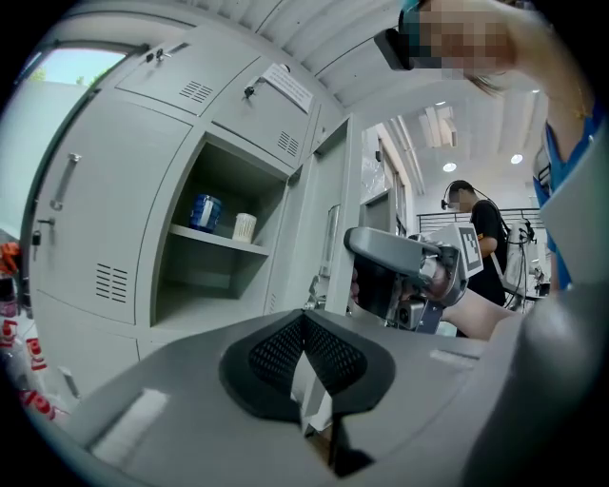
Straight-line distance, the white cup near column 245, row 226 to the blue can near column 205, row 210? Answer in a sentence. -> The white cup near column 245, row 226 and the blue can near column 205, row 210 are 11.1 cm apart.
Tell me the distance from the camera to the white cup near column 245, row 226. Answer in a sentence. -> From where the picture was taken, the white cup near column 245, row 226 is about 37.1 cm away.
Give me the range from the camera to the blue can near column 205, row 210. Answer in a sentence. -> From where the picture was taken, the blue can near column 205, row 210 is about 29.0 cm away.
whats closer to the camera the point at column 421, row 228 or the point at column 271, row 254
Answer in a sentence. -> Out of the point at column 421, row 228 and the point at column 271, row 254, closest to the camera is the point at column 271, row 254.
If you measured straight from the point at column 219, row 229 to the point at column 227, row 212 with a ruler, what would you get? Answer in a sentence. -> A string stretched from the point at column 219, row 229 to the point at column 227, row 212 would measure 8.7 cm.
